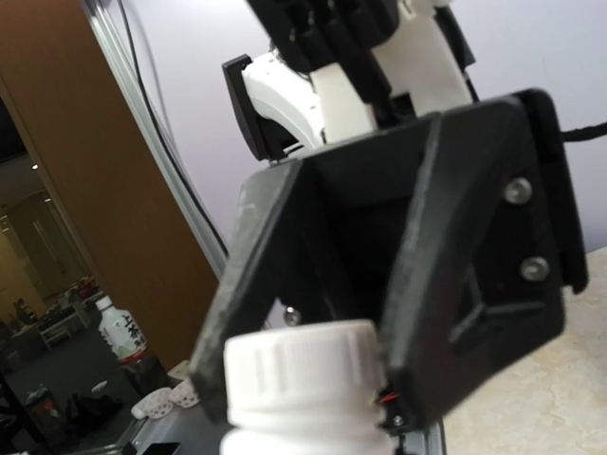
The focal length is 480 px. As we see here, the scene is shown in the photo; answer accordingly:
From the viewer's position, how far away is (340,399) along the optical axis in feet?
0.248

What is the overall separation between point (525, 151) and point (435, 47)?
0.049 m

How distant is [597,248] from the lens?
72.9 cm

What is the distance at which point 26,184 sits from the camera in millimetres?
4847

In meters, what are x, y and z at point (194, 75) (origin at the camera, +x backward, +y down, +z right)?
(-0.759, -0.249, -0.169)

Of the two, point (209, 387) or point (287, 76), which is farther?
point (287, 76)

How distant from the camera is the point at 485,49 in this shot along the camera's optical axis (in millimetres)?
680

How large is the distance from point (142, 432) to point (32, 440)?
2623 mm

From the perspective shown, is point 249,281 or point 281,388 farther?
point 249,281

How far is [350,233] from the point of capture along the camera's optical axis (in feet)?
0.487

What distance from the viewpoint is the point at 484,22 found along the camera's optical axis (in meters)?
0.667

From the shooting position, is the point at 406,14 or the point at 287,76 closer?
the point at 406,14

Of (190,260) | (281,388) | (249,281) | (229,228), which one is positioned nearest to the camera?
(281,388)

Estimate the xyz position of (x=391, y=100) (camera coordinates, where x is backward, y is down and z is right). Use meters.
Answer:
(-0.148, -0.040, 0.029)

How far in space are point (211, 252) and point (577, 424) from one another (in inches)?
23.93

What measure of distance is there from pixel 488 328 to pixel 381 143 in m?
0.058

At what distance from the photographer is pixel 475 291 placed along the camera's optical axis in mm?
122

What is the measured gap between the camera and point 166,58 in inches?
29.85

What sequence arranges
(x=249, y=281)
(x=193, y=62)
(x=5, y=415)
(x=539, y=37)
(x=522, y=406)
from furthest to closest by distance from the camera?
1. (x=5, y=415)
2. (x=193, y=62)
3. (x=539, y=37)
4. (x=522, y=406)
5. (x=249, y=281)

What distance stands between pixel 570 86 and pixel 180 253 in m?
1.209

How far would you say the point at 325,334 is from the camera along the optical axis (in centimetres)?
7.9

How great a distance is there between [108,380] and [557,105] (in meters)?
3.483

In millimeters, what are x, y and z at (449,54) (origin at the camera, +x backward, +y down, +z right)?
(-143, -54, 47)
